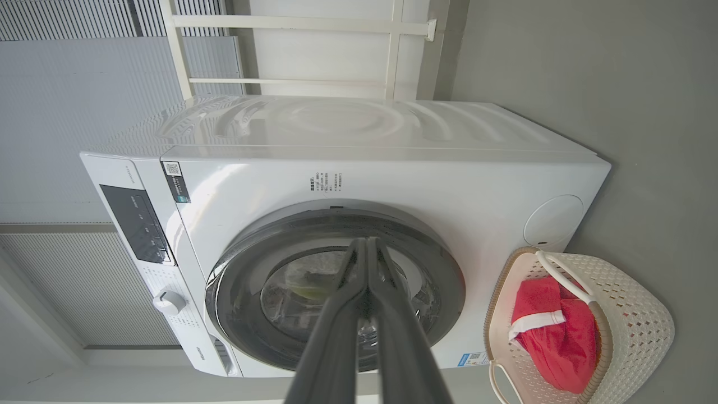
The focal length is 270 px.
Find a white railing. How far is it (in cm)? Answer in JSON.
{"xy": [392, 27], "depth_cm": 98.0}
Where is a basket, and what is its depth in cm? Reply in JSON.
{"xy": [634, 321], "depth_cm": 31.3}
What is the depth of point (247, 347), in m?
0.532
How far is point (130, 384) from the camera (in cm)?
151.4
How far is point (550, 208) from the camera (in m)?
0.440
